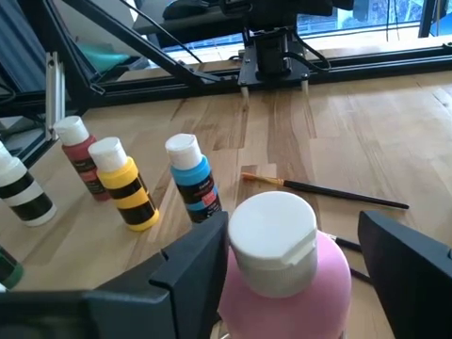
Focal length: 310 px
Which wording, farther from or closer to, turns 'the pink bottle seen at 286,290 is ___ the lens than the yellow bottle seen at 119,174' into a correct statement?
Closer to.

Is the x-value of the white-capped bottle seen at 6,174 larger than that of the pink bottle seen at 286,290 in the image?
No.

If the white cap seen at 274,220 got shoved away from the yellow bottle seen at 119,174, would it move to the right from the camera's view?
Yes.

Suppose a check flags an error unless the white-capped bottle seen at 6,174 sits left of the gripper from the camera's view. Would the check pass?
Yes.

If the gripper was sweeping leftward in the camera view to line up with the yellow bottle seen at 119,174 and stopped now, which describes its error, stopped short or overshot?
Stopped short.

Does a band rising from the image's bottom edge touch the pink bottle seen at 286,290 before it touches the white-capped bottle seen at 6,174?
Yes.

